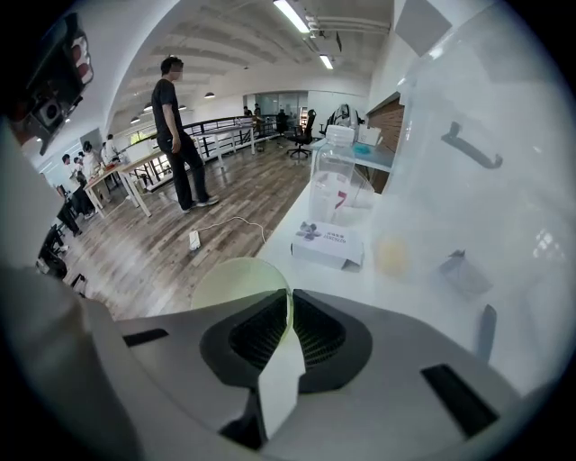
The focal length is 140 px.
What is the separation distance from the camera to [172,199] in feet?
5.618

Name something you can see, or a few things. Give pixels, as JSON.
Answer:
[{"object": "clear plastic container", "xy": [335, 176]}, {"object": "pale green cup", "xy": [236, 282]}, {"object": "white box", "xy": [328, 244]}, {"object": "person", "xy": [175, 127]}]

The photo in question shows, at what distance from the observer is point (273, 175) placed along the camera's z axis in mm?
2260

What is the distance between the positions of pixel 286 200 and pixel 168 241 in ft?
4.744

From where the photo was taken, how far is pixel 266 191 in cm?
186.5

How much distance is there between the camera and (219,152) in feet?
7.555

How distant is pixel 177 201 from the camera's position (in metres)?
1.677

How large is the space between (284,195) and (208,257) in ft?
3.857

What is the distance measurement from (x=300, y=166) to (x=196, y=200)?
1.968 m

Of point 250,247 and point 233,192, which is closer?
point 250,247

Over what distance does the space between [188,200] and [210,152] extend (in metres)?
2.245

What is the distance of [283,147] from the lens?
12.245 feet

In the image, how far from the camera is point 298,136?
278.2 cm

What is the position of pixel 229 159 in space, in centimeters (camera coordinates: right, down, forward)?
(-139.4, -155.9, 287.6)

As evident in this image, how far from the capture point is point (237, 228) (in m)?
1.337

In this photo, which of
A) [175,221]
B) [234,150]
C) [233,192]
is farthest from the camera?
[234,150]

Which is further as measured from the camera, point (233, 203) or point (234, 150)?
point (234, 150)

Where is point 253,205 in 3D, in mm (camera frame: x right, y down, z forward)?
(-435, -245, 1614)
